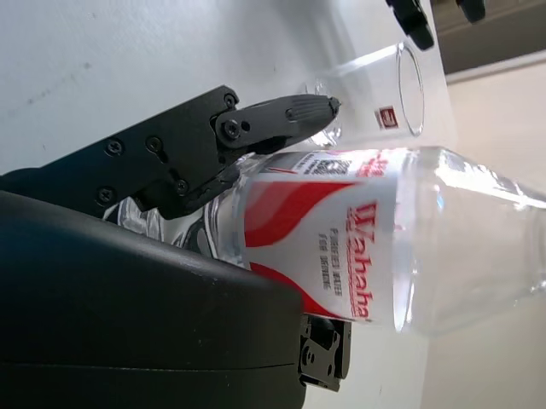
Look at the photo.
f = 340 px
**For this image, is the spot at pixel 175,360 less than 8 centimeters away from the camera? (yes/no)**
Yes.

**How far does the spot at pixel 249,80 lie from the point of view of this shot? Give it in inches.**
Approximately 9.3 inches.

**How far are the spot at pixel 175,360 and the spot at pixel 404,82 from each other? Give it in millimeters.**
Approximately 268 millimeters.

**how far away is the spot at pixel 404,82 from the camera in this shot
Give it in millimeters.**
Approximately 266 millimeters.

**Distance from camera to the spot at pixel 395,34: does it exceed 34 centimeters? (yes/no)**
Yes.

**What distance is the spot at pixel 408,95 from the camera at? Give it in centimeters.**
Approximately 27.2 centimeters.

